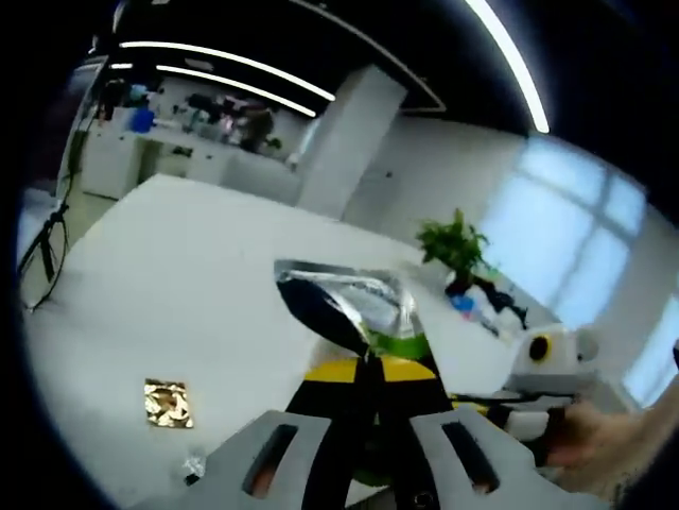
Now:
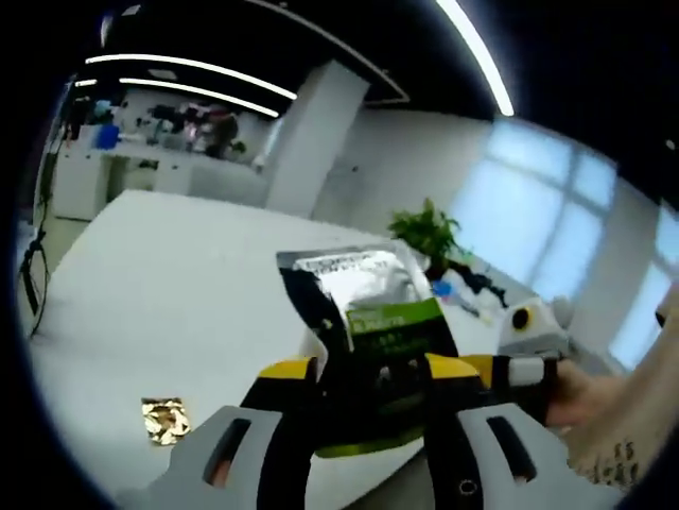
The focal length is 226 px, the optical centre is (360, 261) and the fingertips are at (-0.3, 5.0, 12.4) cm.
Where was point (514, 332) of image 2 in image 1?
[530, 362]
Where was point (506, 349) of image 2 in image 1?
[519, 379]
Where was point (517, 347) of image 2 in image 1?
[531, 381]
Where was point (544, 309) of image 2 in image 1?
[566, 341]
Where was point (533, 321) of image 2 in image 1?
[552, 353]
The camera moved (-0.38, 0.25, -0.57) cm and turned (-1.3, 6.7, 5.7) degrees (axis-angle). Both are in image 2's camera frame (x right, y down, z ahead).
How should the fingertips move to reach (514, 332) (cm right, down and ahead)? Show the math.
Match in image 1: (530, 362)
Lens distortion: too large to triangulate
Estimated depth ≈ 18.4 cm
Right of the camera ≈ 15.8 cm
Down from the camera ≈ 7.3 cm
Offset = (right, down, depth) - fingertips = (15.8, 7.3, 18.4) - (-0.3, 5.0, 12.4) = (16.1, 2.3, 6.0) cm
Between the fingers? no
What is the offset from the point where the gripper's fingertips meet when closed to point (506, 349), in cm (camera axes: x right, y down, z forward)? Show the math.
Match in image 1: (519, 379)
Lens distortion: too large to triangulate
Estimated depth ≈ 18.6 cm
Right of the camera ≈ 15.2 cm
Down from the camera ≈ 9.1 cm
Offset = (right, down, depth) - fingertips = (15.2, 9.1, 18.6) - (-0.3, 5.0, 12.4) = (15.5, 4.1, 6.2) cm
Between the fingers? no
